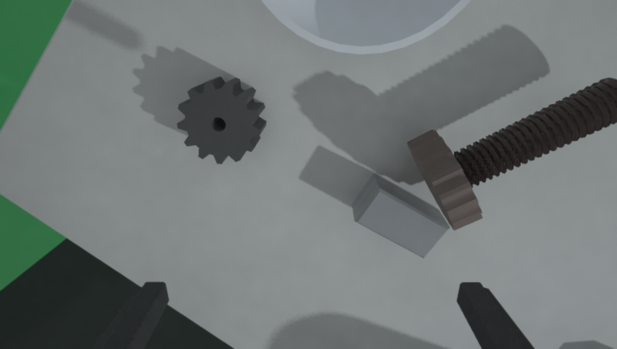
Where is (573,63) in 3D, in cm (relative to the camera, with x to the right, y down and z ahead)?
(12.9, -5.4, 17.2)

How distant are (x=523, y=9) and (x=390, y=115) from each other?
0.250ft

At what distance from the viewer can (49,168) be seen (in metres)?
0.207

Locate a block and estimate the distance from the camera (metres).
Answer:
(399, 216), 0.182 metres

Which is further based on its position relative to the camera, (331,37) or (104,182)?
(104,182)

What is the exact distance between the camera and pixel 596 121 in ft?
0.496

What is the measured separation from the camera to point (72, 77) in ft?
0.610

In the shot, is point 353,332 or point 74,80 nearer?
point 74,80

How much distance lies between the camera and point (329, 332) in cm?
24.3

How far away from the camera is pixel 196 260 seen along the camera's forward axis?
226mm

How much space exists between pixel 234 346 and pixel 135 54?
0.200 meters

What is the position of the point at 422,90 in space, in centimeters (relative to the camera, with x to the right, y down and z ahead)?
(5.8, -4.3, 18.0)

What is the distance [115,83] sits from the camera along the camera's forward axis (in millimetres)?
186

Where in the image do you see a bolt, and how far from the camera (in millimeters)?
(508, 149), 159 millimeters

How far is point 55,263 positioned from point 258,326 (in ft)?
1.666

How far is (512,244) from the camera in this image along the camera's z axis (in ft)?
0.692

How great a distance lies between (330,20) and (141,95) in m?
0.107

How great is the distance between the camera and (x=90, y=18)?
175 millimetres

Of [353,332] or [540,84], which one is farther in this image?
[353,332]

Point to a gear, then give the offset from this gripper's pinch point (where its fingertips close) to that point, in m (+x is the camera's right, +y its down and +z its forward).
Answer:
(227, 109), offset (-0.040, -0.068, 0.057)
